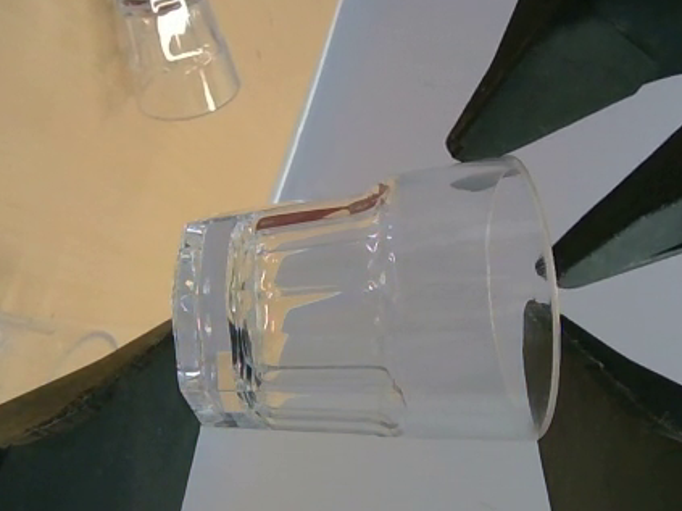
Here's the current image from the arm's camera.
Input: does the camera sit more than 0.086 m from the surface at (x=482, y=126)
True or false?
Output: True
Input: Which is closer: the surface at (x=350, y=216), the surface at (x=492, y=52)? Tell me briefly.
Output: The surface at (x=350, y=216) is closer to the camera.
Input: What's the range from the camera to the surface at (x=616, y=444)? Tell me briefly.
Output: Close to 0.086 m.
